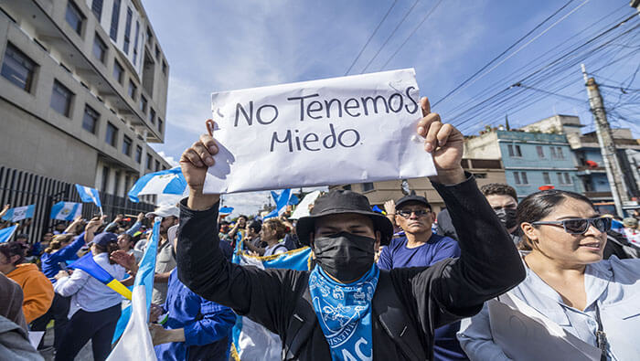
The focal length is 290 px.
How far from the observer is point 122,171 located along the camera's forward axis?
87.5 ft

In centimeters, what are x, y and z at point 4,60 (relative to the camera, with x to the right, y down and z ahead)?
(-1398, -530, 1296)

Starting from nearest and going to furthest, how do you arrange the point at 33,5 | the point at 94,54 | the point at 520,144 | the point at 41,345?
the point at 41,345 → the point at 33,5 → the point at 94,54 → the point at 520,144

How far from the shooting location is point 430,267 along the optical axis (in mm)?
1622

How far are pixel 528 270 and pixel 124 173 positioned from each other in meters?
31.8

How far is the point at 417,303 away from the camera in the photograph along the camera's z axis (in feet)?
5.02

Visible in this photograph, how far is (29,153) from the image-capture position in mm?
14680

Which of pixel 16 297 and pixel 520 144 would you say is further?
pixel 520 144

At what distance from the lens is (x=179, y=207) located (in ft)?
5.14

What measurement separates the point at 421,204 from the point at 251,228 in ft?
18.8

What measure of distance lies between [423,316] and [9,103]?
19.4 meters

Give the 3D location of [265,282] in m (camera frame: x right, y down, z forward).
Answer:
(-0.31, 0.59, 1.68)

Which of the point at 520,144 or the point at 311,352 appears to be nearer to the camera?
the point at 311,352

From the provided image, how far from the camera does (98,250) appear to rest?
4191 mm

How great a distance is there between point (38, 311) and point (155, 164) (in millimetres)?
36885

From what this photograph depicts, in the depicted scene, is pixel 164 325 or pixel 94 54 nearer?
pixel 164 325

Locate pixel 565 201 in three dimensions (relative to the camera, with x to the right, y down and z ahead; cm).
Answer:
(157, 13, 188)

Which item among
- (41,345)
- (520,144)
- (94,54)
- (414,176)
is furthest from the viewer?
(520,144)

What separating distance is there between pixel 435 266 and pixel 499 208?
212 cm

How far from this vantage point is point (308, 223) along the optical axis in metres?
1.90

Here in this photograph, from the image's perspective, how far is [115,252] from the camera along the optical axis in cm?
268

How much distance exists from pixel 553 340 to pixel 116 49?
30169 mm

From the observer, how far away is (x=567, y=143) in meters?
31.4
